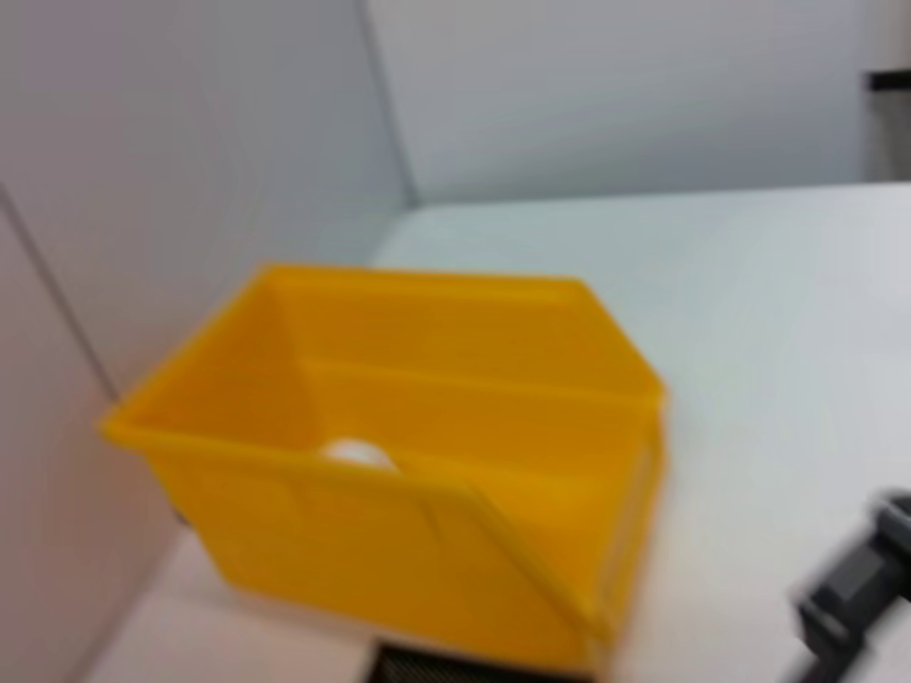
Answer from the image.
Q1. Width of the yellow trash can at column 510, row 404 please. Give it in centimeters. Tell me briefly.
A1. Width-wise, the yellow trash can at column 510, row 404 comes in at 17.1 centimeters.

Q2. What is the longest measurement of the yellow trash can at column 510, row 404? Give it in centimeters. Tell me briefly.
A2. At its longest, the yellow trash can at column 510, row 404 measures roughly 24.4 centimeters.

